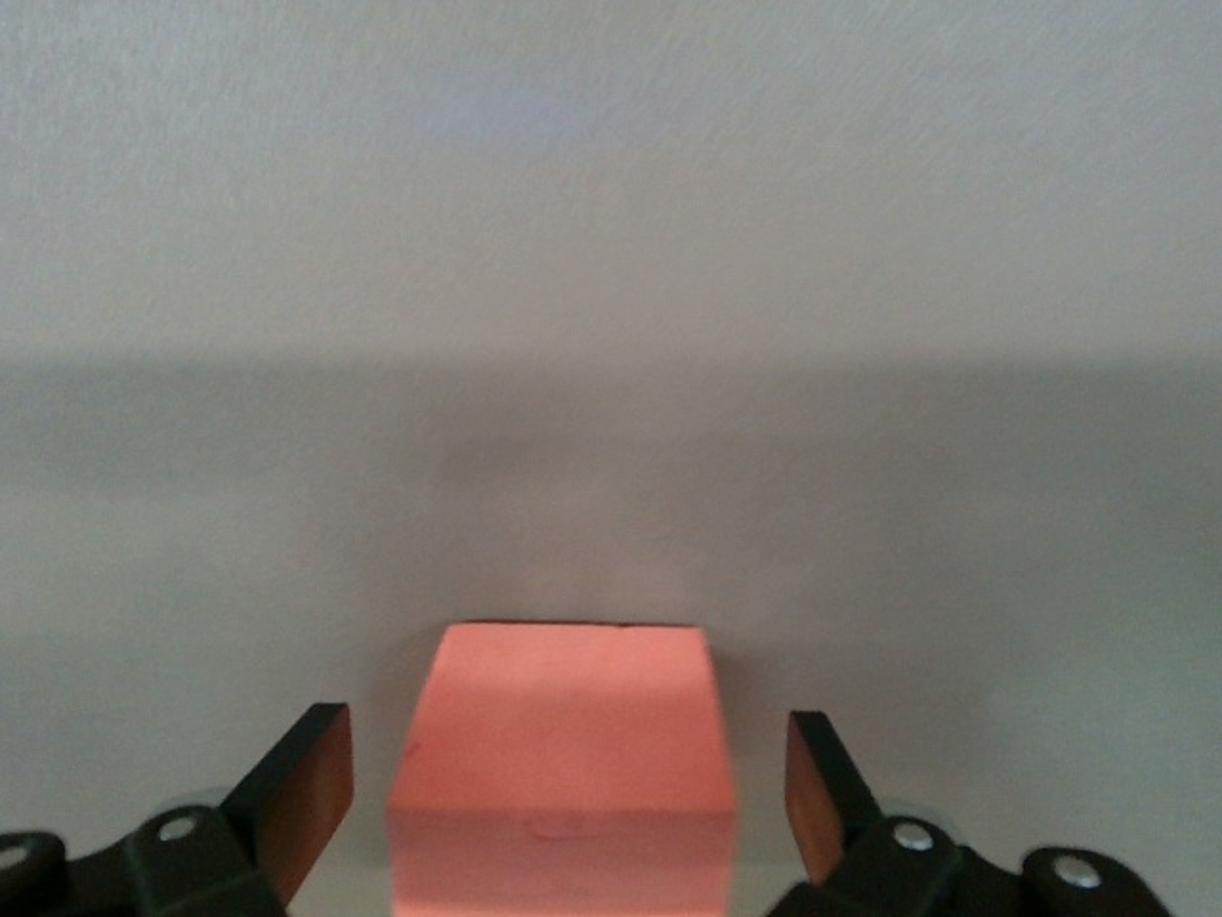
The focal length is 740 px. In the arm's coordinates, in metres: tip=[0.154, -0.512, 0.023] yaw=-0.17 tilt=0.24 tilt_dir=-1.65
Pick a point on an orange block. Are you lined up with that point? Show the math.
Orange block: pixel (566, 765)
Where the gripper would land: (570, 746)
Error right in the picture ≈ 0.001 m
Error up in the picture ≈ 0.012 m, ignoring height (the point only appears below the landing spot because of the viewpoint)
Picture right, in the arm's axes = (cos(yaw), sin(yaw)) = (cos(-0.17), sin(-0.17)) = (0.986, -0.169)
Picture up, in the arm's axes = (-sin(yaw), cos(yaw)) = (0.169, 0.986)
Move = error right × picture right + error up × picture up = 0.001 × (0.986, -0.169) + 0.012 × (0.169, 0.986) = (0.003, 0.012) m
New position = tip + move = (0.154, -0.512) + (0.003, 0.012) = (0.157, -0.500) m
Length of the move = √(0.003² + 0.012²) = 0.012 m
Lined up (within 0.02 m)? 0.012 < 0.02, so yes
